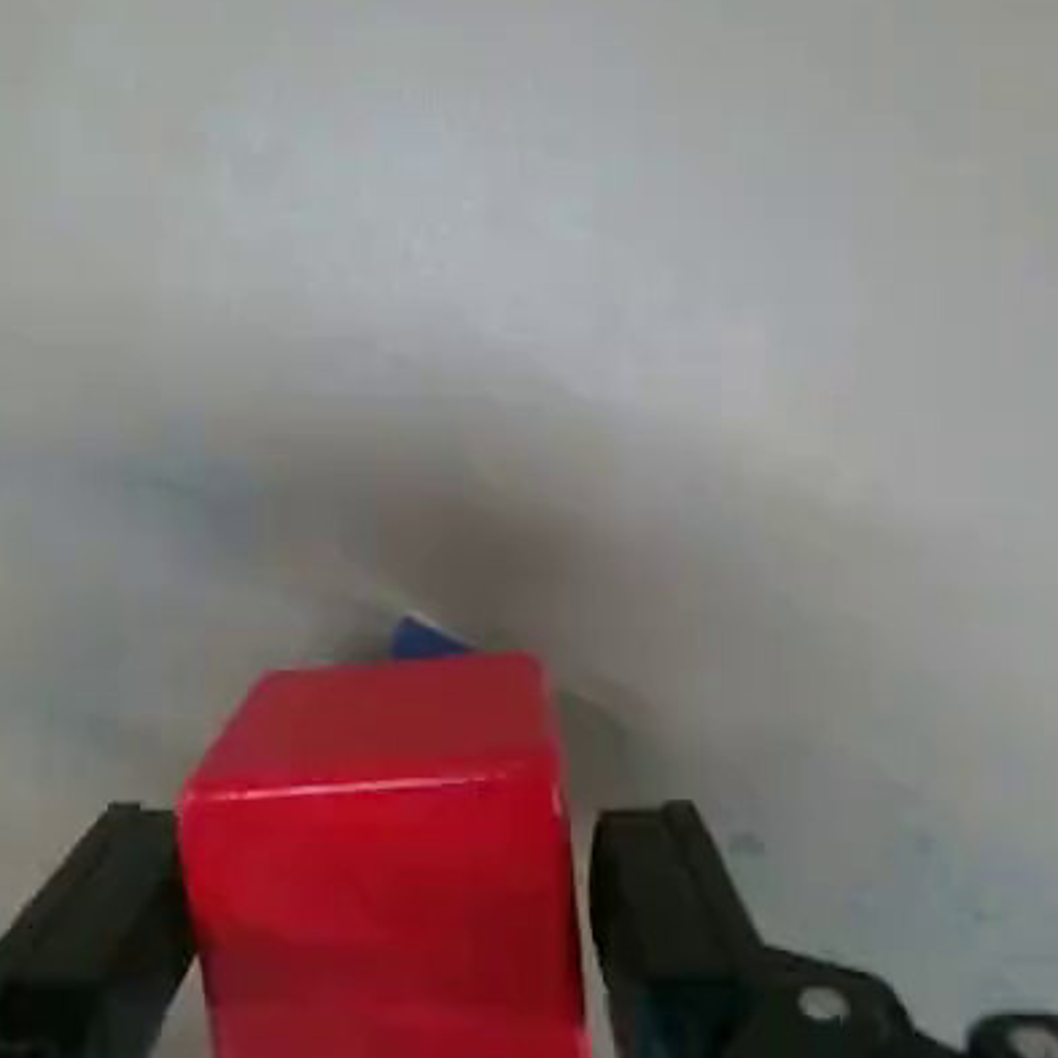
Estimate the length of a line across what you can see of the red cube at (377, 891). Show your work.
True size ≈ 4.5 cm
Endpoints: (192, 909), (572, 874)
Size in the image = √((572 - 192)² + (909 - 874)²) = 382 px
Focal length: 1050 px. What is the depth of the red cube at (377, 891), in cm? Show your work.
Depth = focal length × true size / size in the image = 1050 × 4.5 / 382 = 12.4 cm
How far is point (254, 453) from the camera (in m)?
0.228
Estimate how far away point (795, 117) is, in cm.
21.6
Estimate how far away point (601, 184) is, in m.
0.219
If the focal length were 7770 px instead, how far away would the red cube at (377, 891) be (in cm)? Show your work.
Depth = focal length × true size / size in the image = 7770 × 4.5 / 382 = 91.5 cm
